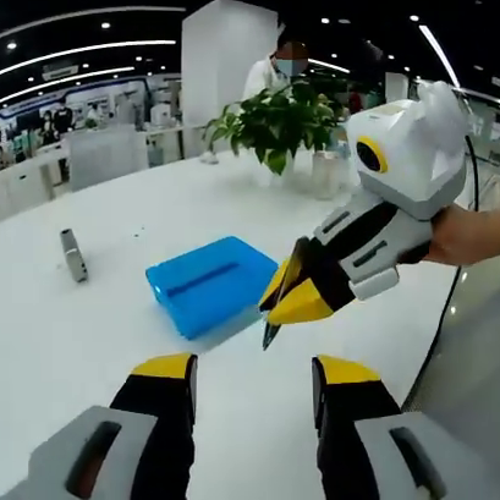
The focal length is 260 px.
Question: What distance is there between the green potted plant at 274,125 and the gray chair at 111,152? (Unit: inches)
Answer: It comes to 46.9 inches.

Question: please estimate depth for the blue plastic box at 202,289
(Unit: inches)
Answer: About 15.8 inches.

